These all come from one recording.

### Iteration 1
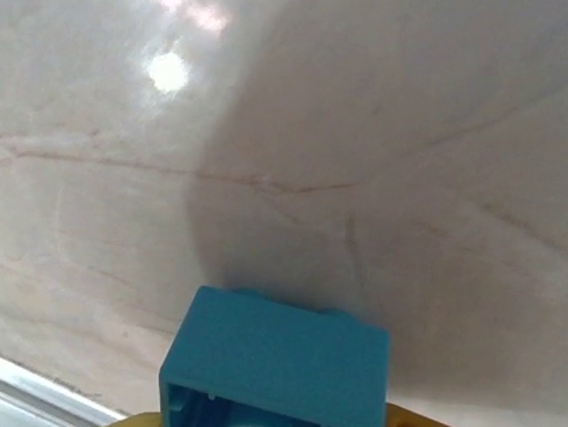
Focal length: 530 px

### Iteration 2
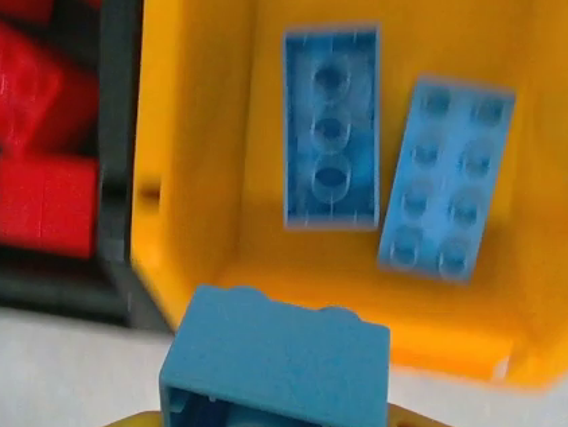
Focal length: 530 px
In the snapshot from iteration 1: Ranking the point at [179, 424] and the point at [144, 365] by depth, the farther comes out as the point at [144, 365].
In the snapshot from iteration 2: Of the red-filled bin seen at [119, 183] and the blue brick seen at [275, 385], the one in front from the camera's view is the blue brick.
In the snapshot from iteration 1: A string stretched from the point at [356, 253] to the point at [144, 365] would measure 5.7 centimeters.
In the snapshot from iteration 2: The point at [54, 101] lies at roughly 17.9 centimeters from the camera.
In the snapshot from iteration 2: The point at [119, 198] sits 13.4 centimeters from the camera.
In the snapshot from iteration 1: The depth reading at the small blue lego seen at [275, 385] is 7.4 centimeters.
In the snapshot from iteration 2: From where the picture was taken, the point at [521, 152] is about 17.9 centimeters away.
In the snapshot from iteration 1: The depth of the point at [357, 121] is 7.0 centimeters.
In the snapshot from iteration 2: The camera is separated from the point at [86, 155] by 21.0 centimeters.
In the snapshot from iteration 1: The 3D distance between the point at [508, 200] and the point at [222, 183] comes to 4.0 centimeters.
